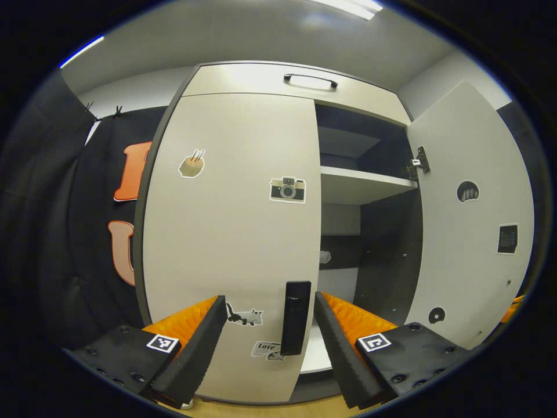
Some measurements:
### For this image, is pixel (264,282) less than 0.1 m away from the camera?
no

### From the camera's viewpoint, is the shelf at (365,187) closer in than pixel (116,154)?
yes

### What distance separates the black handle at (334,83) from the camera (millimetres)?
roughly 301 mm

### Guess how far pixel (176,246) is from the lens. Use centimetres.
roughly 21.7 cm

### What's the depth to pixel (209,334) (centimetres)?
roughly 8.6 cm

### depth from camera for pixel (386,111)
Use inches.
roughly 12.1 in

